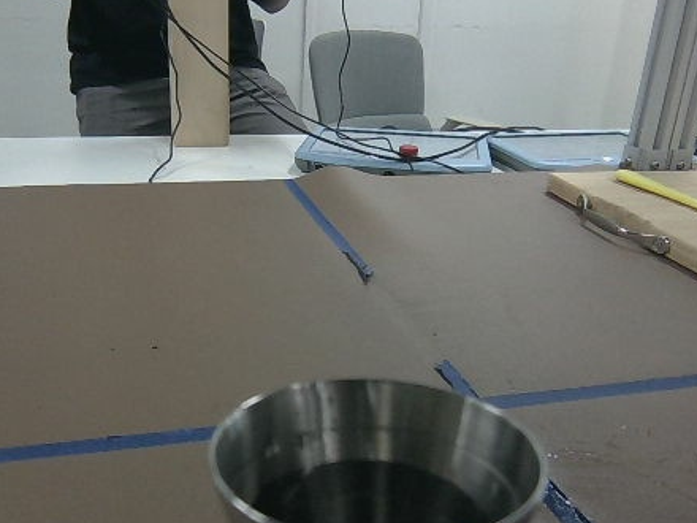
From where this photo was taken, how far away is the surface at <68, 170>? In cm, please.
about 107.5 cm

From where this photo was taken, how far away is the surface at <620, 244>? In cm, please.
about 57.8 cm

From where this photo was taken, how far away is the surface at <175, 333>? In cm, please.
about 39.9 cm

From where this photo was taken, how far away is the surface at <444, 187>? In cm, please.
about 71.4 cm

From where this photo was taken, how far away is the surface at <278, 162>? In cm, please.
about 118.1 cm

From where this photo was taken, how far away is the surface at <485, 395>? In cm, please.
about 36.0 cm

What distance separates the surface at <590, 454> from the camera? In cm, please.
about 32.1 cm

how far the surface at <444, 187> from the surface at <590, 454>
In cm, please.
about 42.2 cm

